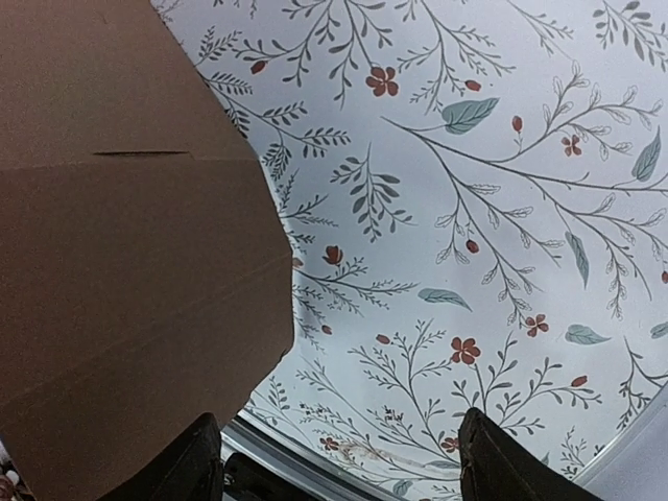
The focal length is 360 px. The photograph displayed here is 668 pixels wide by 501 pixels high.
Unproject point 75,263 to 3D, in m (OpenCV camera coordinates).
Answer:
(-0.075, 0.004, 0.084)

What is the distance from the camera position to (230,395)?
0.501ft

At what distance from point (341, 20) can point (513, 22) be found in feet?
0.321

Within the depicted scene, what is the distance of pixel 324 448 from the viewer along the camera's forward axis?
0.249 metres

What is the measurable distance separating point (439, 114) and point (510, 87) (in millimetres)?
43

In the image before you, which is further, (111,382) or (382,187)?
(382,187)

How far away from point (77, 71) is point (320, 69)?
13.1cm

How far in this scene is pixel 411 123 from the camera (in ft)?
0.595

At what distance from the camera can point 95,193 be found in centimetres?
9.5

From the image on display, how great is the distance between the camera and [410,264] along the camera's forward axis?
19.8 cm

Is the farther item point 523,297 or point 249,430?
point 249,430

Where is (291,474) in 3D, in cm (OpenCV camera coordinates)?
(-3.9, 19.9, 27.0)

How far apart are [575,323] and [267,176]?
207mm

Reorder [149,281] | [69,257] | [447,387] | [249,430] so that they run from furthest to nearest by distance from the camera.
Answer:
1. [249,430]
2. [447,387]
3. [149,281]
4. [69,257]

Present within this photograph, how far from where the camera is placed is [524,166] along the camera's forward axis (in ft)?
0.549

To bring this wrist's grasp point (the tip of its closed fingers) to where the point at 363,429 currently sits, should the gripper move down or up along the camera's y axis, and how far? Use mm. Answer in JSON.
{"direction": "down", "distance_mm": 77}

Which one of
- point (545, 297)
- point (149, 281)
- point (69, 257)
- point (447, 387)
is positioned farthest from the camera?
point (447, 387)

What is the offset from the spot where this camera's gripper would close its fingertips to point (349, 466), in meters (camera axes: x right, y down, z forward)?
(0.010, 0.119, 0.153)

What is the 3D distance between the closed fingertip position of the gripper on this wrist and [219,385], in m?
0.073

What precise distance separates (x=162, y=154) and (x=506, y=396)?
232 millimetres

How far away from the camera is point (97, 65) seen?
12.0 cm

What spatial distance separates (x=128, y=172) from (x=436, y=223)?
0.497 ft

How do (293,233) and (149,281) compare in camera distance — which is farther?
(293,233)

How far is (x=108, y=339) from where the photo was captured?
89mm

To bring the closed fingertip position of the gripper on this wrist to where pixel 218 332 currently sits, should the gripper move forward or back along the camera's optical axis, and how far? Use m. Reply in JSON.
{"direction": "forward", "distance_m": 0.051}

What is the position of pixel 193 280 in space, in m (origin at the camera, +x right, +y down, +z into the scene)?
(-0.055, 0.012, 0.131)

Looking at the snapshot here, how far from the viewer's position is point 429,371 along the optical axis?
208 millimetres
